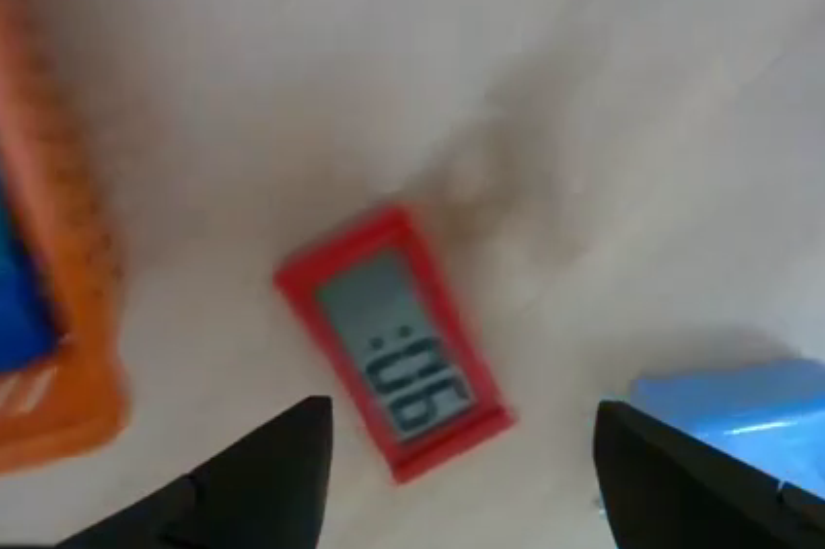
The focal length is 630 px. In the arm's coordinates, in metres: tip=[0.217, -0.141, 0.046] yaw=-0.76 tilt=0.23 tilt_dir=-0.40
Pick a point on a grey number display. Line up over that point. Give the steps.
Grey number display: pixel (394, 341)
Going straight down, the gripper lands at: (403, 343)
Gap right in the image ≈ -0.002 m
Gap up in the image ≈ 0.001 m
Image right, in the arm's axes = (cos(yaw), sin(yaw)) = (cos(-0.76), sin(-0.76)) = (0.725, -0.689)
Image up, in the arm's axes = (-sin(yaw), cos(yaw)) = (0.689, 0.725)
Move = gap right × image right + gap up × image up = -0.002 × (0.725, -0.689) + 0.001 × (0.689, 0.725) = (-0.001, 0.002) m
New position = tip + move = (0.217, -0.141) + (-0.001, 0.002) = (0.216, -0.139) m
Distance to move = √((-0.001)² + 0.002²) = 0.002 m
Lined up to begin with (within 0.02 m)? 0.002 < 0.02, so yes
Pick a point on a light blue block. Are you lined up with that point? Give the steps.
Light blue block: pixel (757, 417)
Going straight down, the gripper lands at: (403, 343)
Gap right in the image ≈ 0.091 m
Gap up in the image ≈ -0.021 m
Image right, in the arm's axes = (cos(yaw), sin(yaw)) = (cos(-0.76), sin(-0.76)) = (0.725, -0.689)
Image up, in the arm's axes = (-sin(yaw), cos(yaw)) = (0.689, 0.725)
Move = gap right × image right + gap up × image up = 0.091 × (0.725, -0.689) + (-0.021) × (0.689, 0.725) = (0.052, -0.078) m
New position = tip + move = (0.217, -0.141) + (0.052, -0.078) = (0.269, -0.219) m
Distance to move = √(0.052² + (-0.078)²) = 0.094 m
Lined up (within 0.02 m)? 0.094 ≥ 0.02, so no
